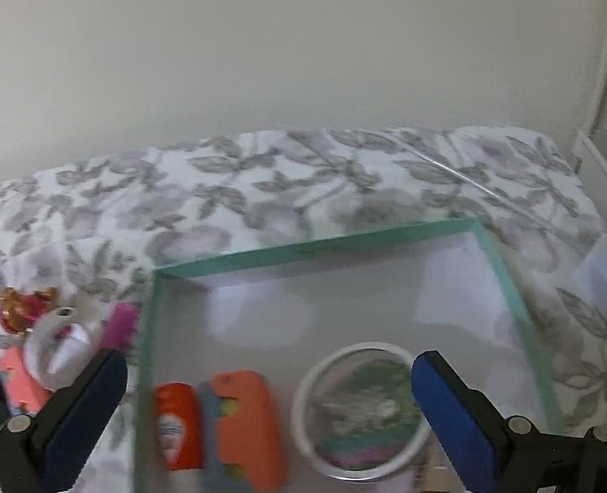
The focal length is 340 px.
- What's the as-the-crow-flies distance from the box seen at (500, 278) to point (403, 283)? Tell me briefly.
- Approximately 6.8 cm.
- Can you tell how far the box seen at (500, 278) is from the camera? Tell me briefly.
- Around 20.0 cm.
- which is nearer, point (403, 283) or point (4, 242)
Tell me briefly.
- Point (403, 283), I think.
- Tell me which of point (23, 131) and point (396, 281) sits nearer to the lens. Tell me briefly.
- Going with point (396, 281).
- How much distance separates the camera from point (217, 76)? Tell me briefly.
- Depth: 33.1 cm.
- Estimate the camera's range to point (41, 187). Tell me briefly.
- 36.2 cm or so.
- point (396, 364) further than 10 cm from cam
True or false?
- True.
